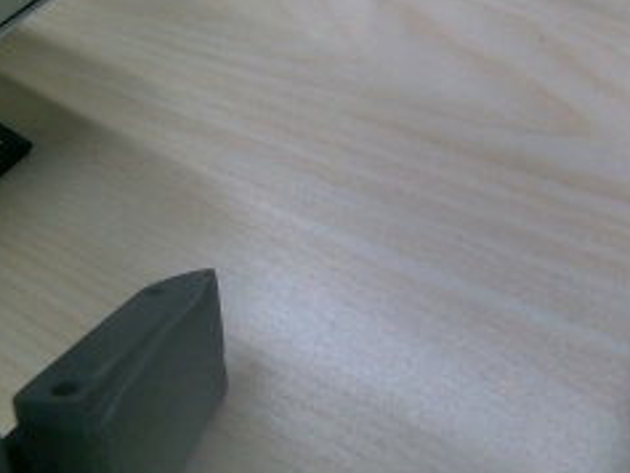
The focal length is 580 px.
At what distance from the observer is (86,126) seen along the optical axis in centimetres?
14.4

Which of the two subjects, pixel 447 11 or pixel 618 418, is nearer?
pixel 618 418

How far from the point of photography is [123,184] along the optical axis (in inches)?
5.27

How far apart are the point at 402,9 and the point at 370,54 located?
18mm

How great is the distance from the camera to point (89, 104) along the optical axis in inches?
5.80

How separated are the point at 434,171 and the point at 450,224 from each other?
1.4 cm

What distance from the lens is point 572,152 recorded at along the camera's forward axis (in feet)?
0.401

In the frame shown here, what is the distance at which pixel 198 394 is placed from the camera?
8.2cm

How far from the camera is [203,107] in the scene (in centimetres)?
14.3

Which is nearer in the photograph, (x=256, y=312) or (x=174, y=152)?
(x=256, y=312)

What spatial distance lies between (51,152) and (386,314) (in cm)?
8.6

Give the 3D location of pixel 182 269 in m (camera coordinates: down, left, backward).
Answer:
(0.007, 0.026, -0.121)

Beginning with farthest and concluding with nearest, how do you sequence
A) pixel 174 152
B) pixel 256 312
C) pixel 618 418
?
pixel 174 152, pixel 256 312, pixel 618 418

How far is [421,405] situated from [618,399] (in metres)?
0.035

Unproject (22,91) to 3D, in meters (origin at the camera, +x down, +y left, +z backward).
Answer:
(-0.034, 0.069, -0.152)

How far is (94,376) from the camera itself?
0.210ft

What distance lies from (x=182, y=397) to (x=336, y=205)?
0.190ft

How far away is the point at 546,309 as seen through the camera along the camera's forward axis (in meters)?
0.105

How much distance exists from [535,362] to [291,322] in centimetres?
4.6

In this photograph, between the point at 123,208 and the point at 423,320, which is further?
the point at 123,208

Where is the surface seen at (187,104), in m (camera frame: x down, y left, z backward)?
(-0.031, 0.029, -0.144)

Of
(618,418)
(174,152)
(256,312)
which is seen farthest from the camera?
(174,152)

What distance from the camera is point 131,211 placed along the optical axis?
0.130m
